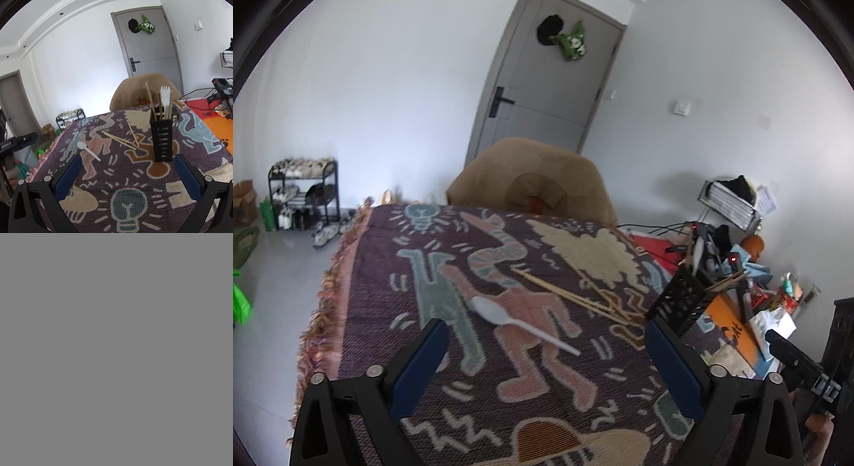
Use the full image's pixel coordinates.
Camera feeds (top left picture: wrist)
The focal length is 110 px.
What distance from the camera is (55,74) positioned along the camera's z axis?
1.863m

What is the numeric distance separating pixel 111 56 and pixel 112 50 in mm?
102

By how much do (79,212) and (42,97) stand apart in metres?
2.675

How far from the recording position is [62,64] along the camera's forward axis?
1761 mm

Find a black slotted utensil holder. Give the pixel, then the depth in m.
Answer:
(162,139), 0.218 m

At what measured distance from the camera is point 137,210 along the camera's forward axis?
0.152 meters

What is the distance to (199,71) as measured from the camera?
90.6 cm

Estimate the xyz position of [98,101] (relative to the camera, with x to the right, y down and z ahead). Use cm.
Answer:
(-32.6, -27.9, 198.9)

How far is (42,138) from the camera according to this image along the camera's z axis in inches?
94.36

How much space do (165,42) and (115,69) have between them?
3.111 feet

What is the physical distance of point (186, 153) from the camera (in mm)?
236

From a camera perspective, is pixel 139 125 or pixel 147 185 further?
pixel 139 125

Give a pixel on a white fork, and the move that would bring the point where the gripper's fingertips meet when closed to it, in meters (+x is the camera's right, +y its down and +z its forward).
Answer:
(165,98), offset (0.103, -0.089, 0.121)

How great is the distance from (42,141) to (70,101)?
1435 mm

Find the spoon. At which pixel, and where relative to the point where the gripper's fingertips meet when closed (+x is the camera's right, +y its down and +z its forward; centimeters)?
[81,145], offset (-15.4, 7.0, 29.3)

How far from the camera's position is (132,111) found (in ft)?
1.952

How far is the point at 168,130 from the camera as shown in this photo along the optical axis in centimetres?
20.3

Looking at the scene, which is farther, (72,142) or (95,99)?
(95,99)

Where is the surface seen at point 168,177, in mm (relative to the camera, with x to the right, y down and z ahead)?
(114, 135, 197)

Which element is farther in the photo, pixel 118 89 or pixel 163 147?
pixel 118 89
